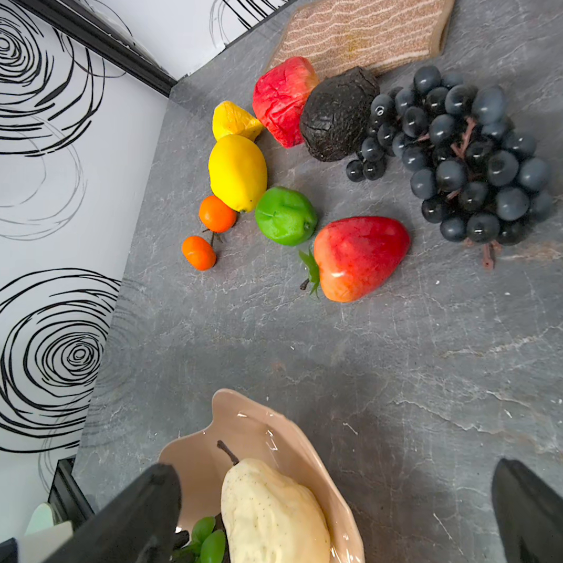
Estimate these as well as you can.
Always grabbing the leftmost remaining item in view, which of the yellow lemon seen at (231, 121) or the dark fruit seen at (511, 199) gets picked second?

the dark fruit

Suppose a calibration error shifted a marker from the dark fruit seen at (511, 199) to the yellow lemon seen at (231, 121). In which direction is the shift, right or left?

left

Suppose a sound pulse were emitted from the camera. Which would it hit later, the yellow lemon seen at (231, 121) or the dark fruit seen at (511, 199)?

the yellow lemon

